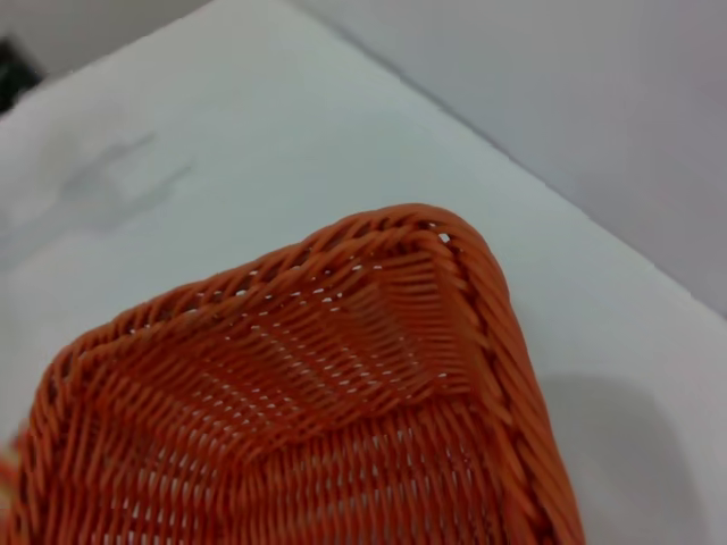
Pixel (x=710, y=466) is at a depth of 0.337 m.
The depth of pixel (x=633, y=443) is 0.346 m.
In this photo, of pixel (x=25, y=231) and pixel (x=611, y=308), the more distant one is pixel (x=25, y=231).
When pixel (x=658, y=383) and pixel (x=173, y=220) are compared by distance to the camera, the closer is pixel (x=658, y=383).
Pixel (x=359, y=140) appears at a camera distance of 0.506 m.
